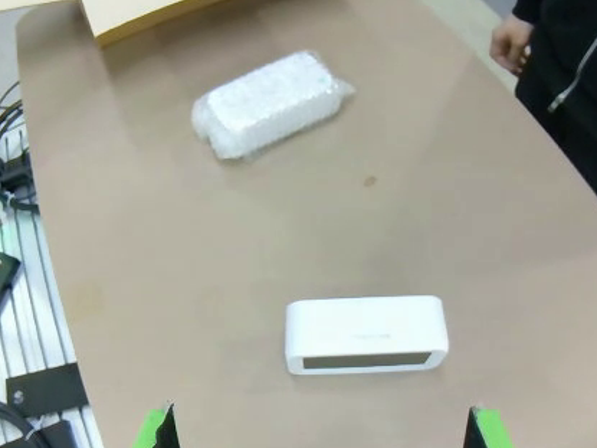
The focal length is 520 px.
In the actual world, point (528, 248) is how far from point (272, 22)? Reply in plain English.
The vector from point (528, 248) to point (272, 22) has a length of 18 inches.
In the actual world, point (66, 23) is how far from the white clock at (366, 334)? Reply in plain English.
The vector from point (66, 23) to the white clock at (366, 334) has a length of 27 inches.
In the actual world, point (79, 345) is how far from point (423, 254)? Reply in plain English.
The vector from point (79, 345) to point (423, 254) has a length of 14 inches.
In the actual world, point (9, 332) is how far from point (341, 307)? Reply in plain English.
The vector from point (9, 332) to point (341, 307) has a length of 20 inches.
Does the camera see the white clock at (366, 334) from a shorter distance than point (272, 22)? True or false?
True.
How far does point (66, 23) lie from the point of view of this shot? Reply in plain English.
Relative to the camera, point (66, 23) sits at a depth of 30 inches.
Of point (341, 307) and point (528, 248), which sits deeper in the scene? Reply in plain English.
Seen from the camera, of point (341, 307) and point (528, 248) the further one is point (528, 248).
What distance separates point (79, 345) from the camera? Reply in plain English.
The distance between the lens and point (79, 345) is 19 inches.
